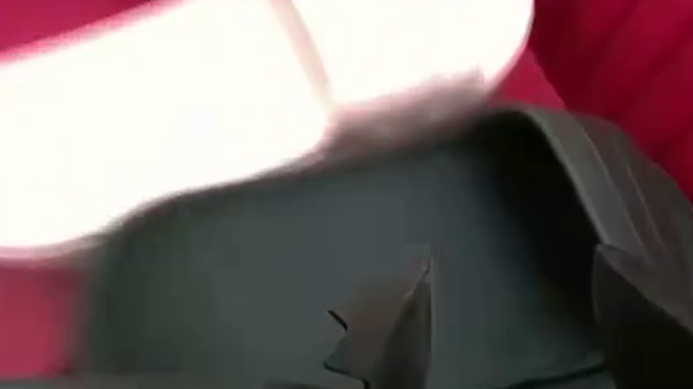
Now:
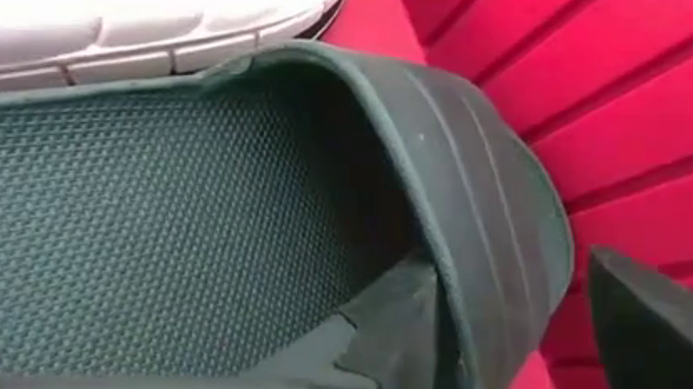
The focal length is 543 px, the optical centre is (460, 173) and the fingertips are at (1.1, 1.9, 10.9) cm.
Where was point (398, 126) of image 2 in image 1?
[568, 155]
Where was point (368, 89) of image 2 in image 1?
[549, 131]
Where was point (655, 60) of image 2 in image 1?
out of view
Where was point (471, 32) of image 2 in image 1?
[601, 79]
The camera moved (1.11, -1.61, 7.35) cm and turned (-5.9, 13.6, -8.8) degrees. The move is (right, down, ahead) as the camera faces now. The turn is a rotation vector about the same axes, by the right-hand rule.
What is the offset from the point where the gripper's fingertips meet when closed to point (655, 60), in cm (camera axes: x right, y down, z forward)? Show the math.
Same point in image 1: out of view, so can't triangulate
Depth ~ 17.0 cm
Right of the camera = (x - centre x) * depth / focal length = (655 - 460) * 17.0 / 543 = 6.1 cm
Down from the camera = (y - centre y) * depth / focal length = (60 - 173) * 17.0 / 543 = -3.5 cm
Offset = (right, down, depth) - fingertips = (6.1, -3.5, 17.0) - (1.1, 1.9, 10.9) = (5.0, -5.4, 6.1) cm
Between the fingers? no
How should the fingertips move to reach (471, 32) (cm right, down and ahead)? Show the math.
Same point in image 1: (601, 79)
Lens distortion: small
Corrected for the turn = (601, 79) rotated by (5.9, -13.6, 8.8) degrees = (488, 37)
Disparity in x = 488 - 471 = 17 px
Pixels from centre = 488 - 460 = 28 px
Depth = (focal length * move right - pixels from centre * move ahead) / disparity = (543 * 1.11 - 28 * 7.35) / 17 = (602.73 - 205.8) / 17 = 396.93 / 17 = 23.3 cm
Right of the camera = (x - centre x) * depth / focal length = (471 - 460) * 23.3 / 543 = 0.5 cm
Down from the camera = (y - centre y) * depth / focal length = (32 - 173) * 23.3 / 543 = -6.1 cm
Offset = (right, down, depth) - fingertips = (0.5, -6.1, 23.3) - (1.1, 1.9, 10.9) = (-0.6, -8.0, 12.4) cm
Between the fingers? no
